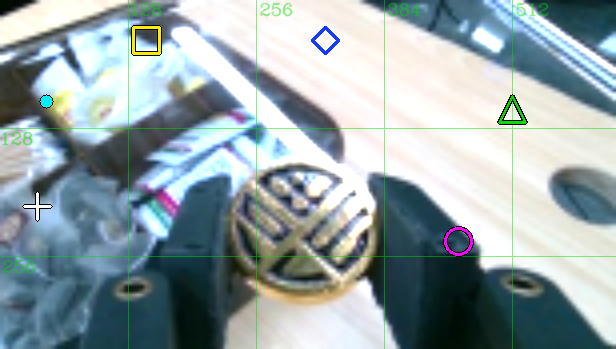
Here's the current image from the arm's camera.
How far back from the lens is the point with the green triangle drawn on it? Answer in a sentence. It's roughly 37.4 centimeters from the lens.
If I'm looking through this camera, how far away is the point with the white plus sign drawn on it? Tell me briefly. About 23.6 centimeters from the camera.
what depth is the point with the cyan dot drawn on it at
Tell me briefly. Depth: 32.2 centimeters.
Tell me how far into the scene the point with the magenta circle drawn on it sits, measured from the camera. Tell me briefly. Somewhere near 7.6 centimeters.
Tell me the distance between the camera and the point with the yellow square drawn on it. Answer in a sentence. Its depth is about 37.7 centimeters.
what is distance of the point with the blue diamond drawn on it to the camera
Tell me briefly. Close to 43.6 centimeters.
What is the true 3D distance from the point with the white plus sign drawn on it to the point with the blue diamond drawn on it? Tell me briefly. About 30.0 centimeters apart.
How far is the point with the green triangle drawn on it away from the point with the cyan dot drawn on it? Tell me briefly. Around 36.6 centimeters.
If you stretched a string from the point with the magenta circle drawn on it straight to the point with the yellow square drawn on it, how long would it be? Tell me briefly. approx 36.7 centimeters
